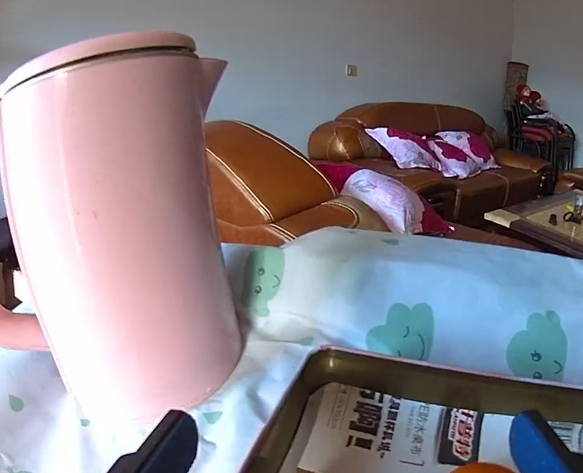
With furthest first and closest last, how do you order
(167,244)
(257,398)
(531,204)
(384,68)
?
(384,68) > (531,204) > (257,398) > (167,244)

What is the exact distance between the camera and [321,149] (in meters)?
2.48

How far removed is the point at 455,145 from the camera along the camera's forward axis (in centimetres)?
260.2

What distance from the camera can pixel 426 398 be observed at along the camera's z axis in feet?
0.60

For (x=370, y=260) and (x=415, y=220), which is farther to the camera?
(x=415, y=220)

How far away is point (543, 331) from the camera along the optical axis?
204 mm

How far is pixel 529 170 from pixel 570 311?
3.22 metres

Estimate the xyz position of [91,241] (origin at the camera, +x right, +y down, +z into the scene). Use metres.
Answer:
(-0.098, -0.002, 0.167)

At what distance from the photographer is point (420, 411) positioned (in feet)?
0.60

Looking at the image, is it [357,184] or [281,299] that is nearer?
[281,299]

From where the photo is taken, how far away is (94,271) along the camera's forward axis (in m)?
0.17

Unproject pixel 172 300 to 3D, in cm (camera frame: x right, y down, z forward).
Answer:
(-6.6, 3.3, 20.0)

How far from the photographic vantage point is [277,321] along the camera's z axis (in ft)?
0.91

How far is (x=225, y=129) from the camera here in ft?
4.03

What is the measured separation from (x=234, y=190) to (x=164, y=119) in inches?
35.57

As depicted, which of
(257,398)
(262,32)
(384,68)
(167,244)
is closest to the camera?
(167,244)

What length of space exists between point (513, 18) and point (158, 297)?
5.06 m

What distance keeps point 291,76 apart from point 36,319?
2465mm

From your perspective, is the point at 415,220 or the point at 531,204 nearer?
the point at 415,220

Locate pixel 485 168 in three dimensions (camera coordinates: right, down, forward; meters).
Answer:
(1.464, -0.582, 2.628)

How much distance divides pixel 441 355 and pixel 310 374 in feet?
0.32

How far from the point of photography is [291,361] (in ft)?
0.80

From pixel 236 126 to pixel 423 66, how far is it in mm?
2436
